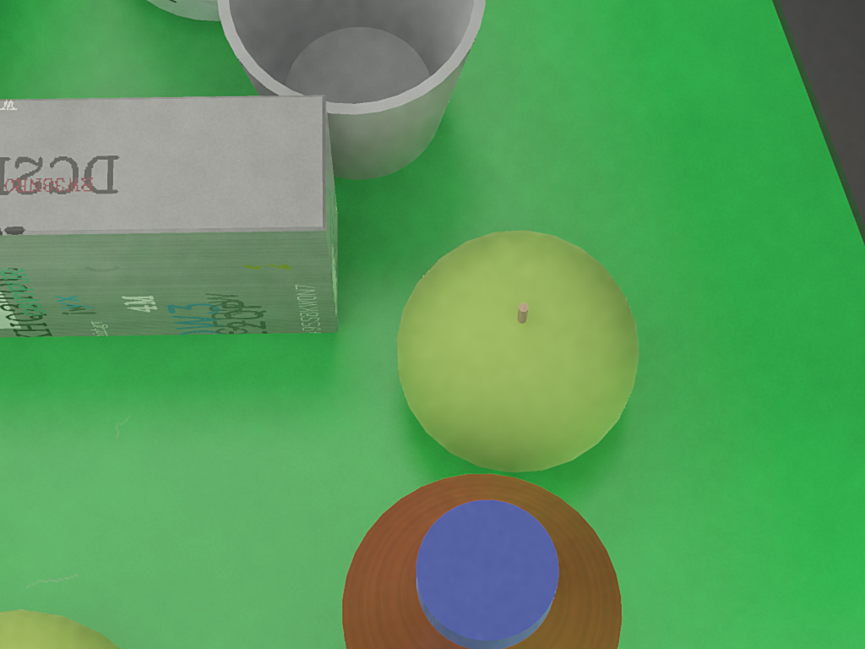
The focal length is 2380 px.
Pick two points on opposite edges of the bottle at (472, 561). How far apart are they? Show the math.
Real size ≈ 6.0 cm
Opposite edges: (351, 561), (611, 561)
Size in the image = 611 - 351 = 260 px
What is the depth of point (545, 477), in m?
0.669
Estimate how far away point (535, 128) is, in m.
0.700
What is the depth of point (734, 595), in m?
0.660
